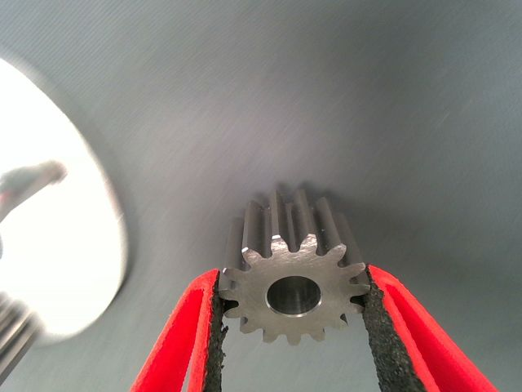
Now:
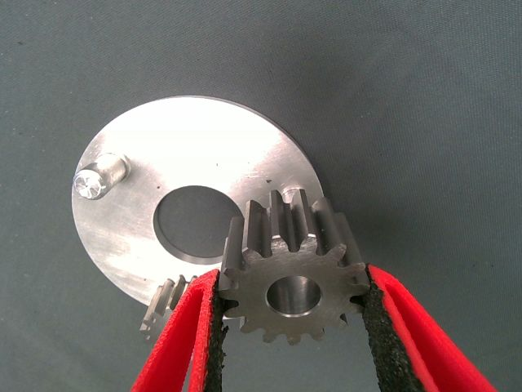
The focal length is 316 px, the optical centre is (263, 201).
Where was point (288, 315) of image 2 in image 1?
moved
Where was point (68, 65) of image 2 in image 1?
out of view
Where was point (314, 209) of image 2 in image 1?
on the gripper
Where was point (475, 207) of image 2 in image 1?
[365, 118]
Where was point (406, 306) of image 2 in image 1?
on the gripper
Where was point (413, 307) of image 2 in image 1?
on the gripper
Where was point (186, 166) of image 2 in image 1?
out of view
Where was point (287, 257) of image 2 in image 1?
moved
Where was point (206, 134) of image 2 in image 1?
out of view
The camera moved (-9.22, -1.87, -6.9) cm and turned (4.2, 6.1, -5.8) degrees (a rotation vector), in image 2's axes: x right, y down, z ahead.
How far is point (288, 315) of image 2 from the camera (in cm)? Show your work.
Same point in image 1: it moved, so can't triangulate
Depth by eye ≈ 9.0 cm
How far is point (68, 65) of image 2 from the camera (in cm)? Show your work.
Same point in image 1: out of view, so can't triangulate
Depth by eye ≈ 14.0 cm
